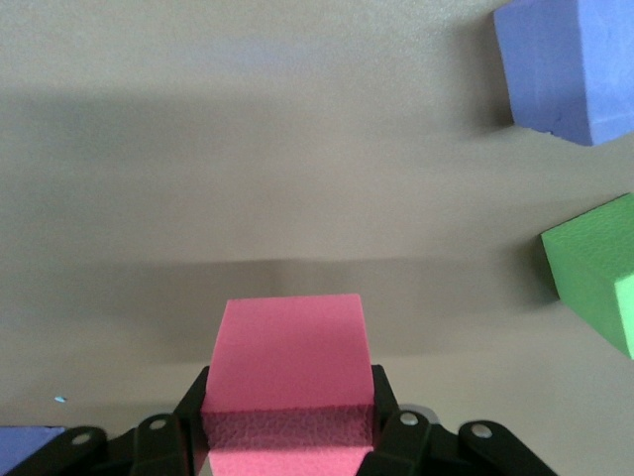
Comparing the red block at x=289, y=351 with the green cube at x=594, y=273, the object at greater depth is the green cube.
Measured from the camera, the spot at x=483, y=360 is 28 cm away.
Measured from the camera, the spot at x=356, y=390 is 13 cm away.
